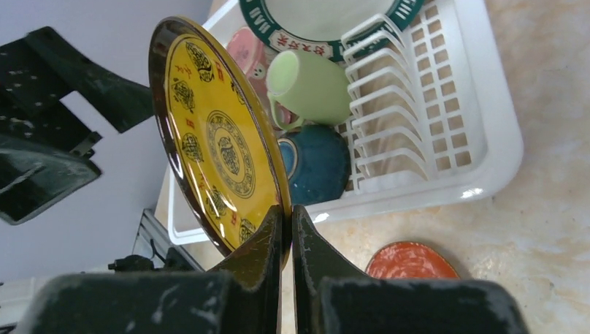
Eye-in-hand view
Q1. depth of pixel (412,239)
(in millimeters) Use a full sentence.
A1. The depth of pixel (412,239) is 352 millimeters.

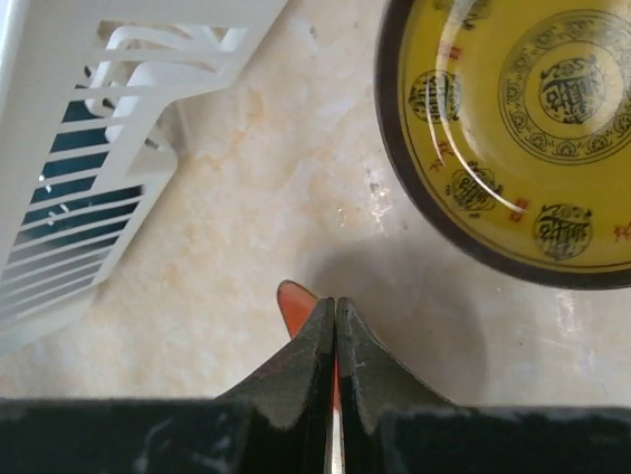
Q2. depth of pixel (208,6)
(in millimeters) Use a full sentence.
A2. The depth of pixel (208,6) is 199 millimeters.

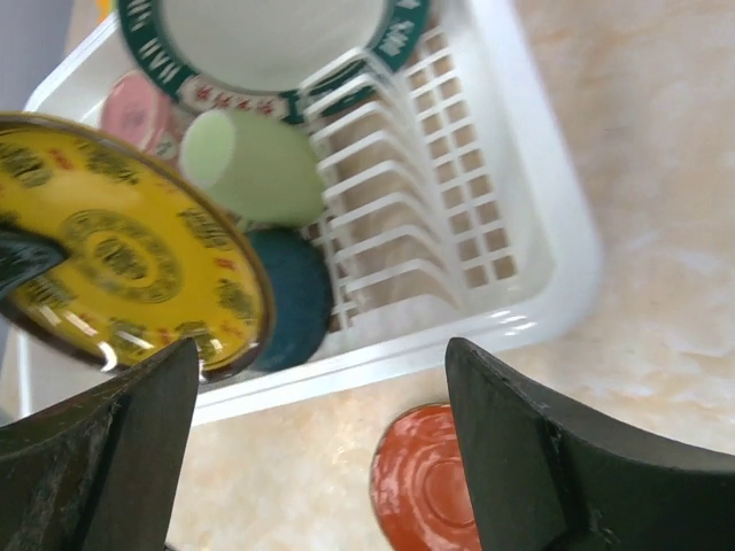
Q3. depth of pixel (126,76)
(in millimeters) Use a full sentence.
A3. The depth of pixel (126,76) is 375 millimeters.

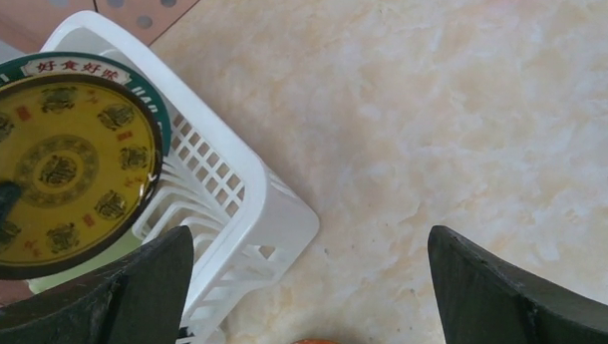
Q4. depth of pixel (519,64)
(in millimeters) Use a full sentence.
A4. The depth of pixel (519,64) is 345 millimeters.

